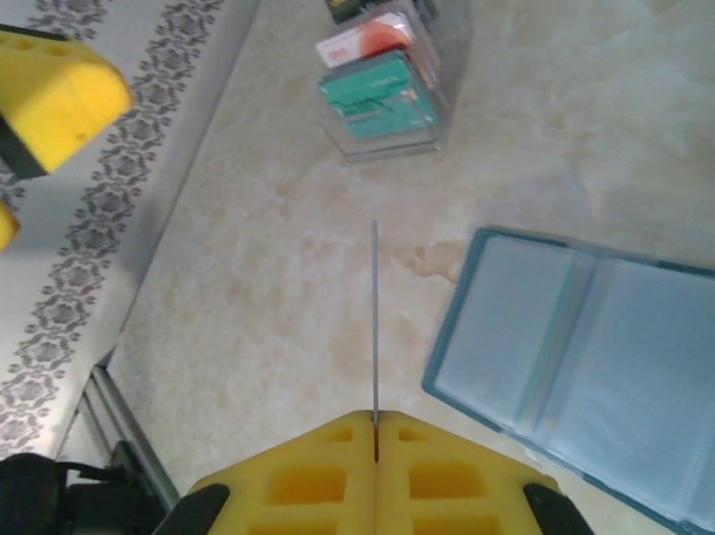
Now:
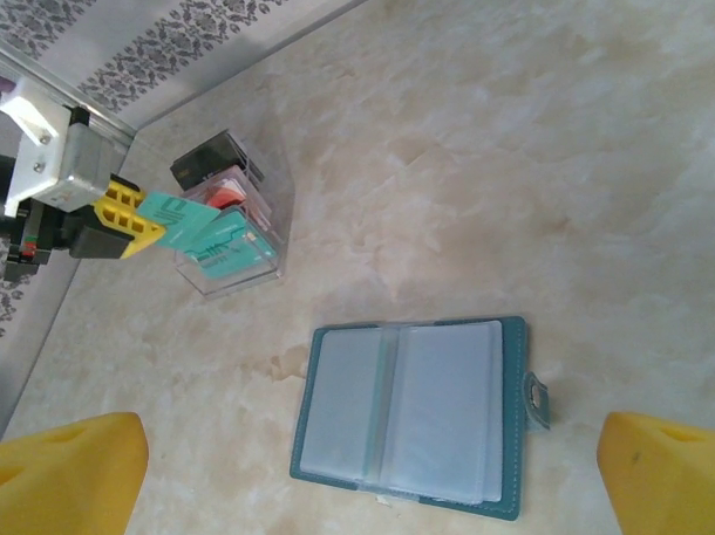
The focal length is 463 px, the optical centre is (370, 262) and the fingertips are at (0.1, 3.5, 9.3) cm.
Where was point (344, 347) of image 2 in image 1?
[515, 260]
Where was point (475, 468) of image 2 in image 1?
[682, 476]
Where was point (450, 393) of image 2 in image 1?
[664, 367]
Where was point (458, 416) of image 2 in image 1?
[671, 400]
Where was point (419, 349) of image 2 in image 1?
[625, 293]
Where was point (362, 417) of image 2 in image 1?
[524, 354]
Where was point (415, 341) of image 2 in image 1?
[621, 280]
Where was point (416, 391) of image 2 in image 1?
[610, 347]
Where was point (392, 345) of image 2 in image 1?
[583, 276]
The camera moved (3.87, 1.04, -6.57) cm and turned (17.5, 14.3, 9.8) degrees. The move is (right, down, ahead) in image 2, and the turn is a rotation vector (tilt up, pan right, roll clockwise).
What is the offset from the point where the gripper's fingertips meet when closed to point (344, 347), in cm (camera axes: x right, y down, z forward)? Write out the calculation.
Same point in image 1: (515, 260)
Lens distortion: small
Without the rotation = (515, 260) rotated by (-17.5, -14.3, -9.8) degrees = (408, 387)
Shift in x = 408 − 344 = 64 px
Pixels from centre = 408 − 370 = 38 px
Depth = (focal length × move right − pixels from centre × move ahead) / shift = (463 × 3.87 − 38 × (-6.57)) / 64 = (1791.81 − (-249.66)) / 64 = 2041.47 / 64 = 31.9 cm
Right of the camera = (x − centre x) × depth / focal length = (344 − 370) × 31.9 / 463 = -1.8 cm
Down from the camera = (y − centre y) × depth / focal length = (347 − 262) × 31.9 / 463 = 5.9 cm
From the fingertips = (right, down, depth) − fingertips = (-1.8, 5.9, 31.9) − (0.1, 3.5, 9.3) = (-1.9, 2.4, 22.6) cm
Between the fingers? no
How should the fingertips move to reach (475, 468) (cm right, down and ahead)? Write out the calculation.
Same point in image 1: (682, 476)
Lens distortion: small
Without the rotation = (682, 476) rotated by (-17.5, -14.3, -9.8) degrees = (617, 577)
Shift in x = 617 − 475 = 142 px
Pixels from centre = 617 − 370 = 247 px
Depth = (focal length × move right − pixels from centre × move ahead) / shift = (463 × 3.87 − 247 × (-6.57)) / 142 = (1791.81 − (-1622.79)) / 142 = 3414.6 / 142 = 24.0 cm
Right of the camera = (x − centre x) × depth / focal length = (475 − 370) × 24.0 / 463 = 5.4 cm
Down from the camera = (y − centre y) × depth / focal length = (468 − 262) × 24.0 / 463 = 10.7 cm
From the fingertips = (right, down, depth) − fingertips = (5.4, 10.7, 24.0) − (0.1, 3.5, 9.3) = (5.3, 7.2, 14.7) cm
Between the fingers? no
